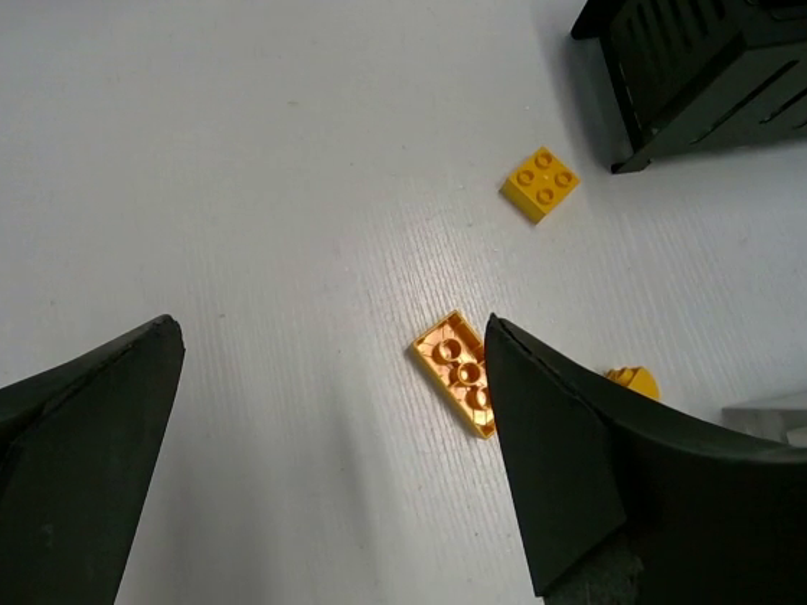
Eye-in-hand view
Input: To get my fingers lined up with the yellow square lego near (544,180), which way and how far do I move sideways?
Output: right: 116 mm
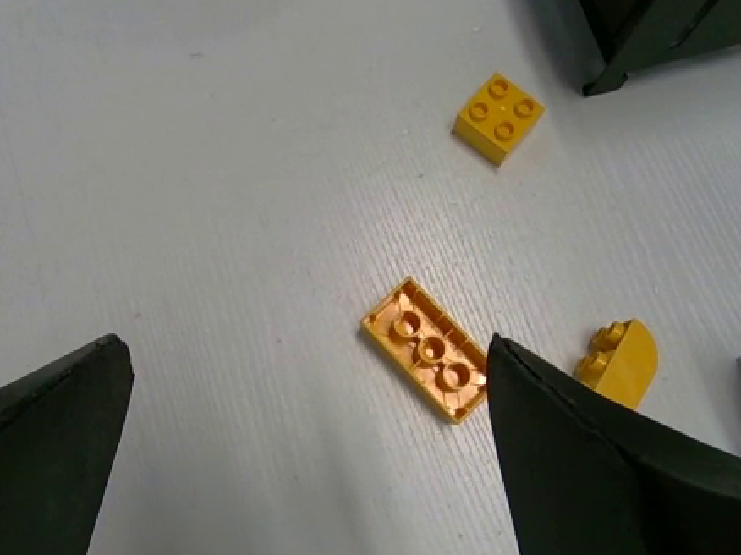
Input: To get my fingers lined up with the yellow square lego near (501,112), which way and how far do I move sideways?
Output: right: 87 mm
